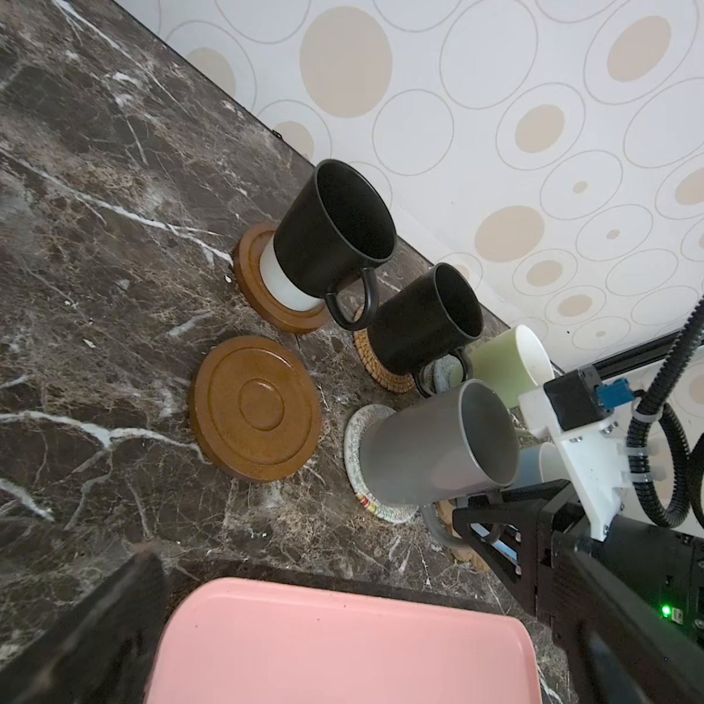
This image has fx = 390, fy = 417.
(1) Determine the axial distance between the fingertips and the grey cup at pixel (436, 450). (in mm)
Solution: 172
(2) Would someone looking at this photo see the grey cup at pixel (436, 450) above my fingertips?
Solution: Yes.
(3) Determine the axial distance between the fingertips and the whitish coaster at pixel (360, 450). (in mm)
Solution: 221
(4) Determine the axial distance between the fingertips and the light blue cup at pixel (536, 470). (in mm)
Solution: 212
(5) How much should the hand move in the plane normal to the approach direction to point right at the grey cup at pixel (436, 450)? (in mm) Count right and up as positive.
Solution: (60, -106)
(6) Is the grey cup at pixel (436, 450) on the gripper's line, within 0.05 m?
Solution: No.
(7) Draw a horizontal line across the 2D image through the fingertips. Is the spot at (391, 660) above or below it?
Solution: Below.
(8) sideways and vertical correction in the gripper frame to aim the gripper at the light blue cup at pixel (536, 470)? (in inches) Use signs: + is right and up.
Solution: (6.4, -6.4)
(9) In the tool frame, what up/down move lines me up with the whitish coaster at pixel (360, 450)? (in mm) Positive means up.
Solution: -147
